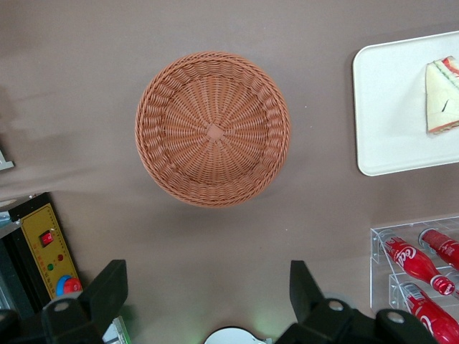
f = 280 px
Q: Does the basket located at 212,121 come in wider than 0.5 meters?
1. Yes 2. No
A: 2
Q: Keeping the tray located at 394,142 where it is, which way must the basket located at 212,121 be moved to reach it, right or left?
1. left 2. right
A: 2
